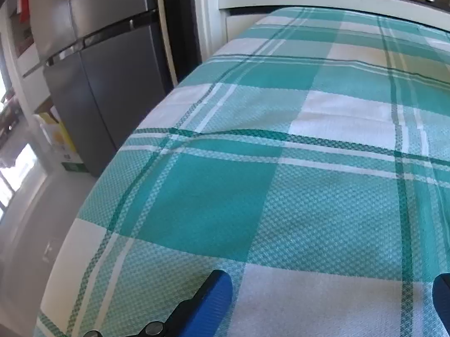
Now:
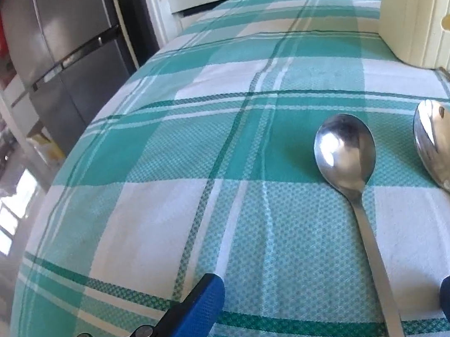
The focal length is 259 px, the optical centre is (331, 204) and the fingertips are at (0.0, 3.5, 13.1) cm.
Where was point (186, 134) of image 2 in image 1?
[334, 199]
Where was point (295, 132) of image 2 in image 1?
out of view
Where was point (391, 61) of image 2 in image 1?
out of view
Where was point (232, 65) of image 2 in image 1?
[348, 100]
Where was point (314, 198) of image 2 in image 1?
out of view
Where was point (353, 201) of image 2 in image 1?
out of view
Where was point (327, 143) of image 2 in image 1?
out of view
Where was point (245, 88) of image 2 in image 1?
[390, 144]
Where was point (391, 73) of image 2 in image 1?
out of view
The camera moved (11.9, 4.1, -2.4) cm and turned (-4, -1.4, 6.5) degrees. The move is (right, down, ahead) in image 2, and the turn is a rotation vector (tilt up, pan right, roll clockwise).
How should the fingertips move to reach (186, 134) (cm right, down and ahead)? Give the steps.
In image 1: (334, 199)
Lens distortion: too large to triangulate
Depth: about 17.4 cm
Right of the camera: about -11.3 cm
Down from the camera: about -5.5 cm
From the fingertips = (right, down, depth) - fingertips = (-11.3, -5.5, 17.4) - (0.0, 3.5, 13.1) = (-11.3, -9.0, 4.3) cm
If I closed now, would that point be between the fingertips? no
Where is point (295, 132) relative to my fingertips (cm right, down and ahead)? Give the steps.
In image 1: out of view, so can't triangulate
Depth: about 17.2 cm
Right of the camera: about -2.4 cm
Down from the camera: about -5.0 cm
From the fingertips = (right, down, depth) - fingertips = (-2.4, -5.0, 17.2) - (0.0, 3.5, 13.1) = (-2.4, -8.5, 4.1) cm
If I closed now, would that point be between the fingertips? no
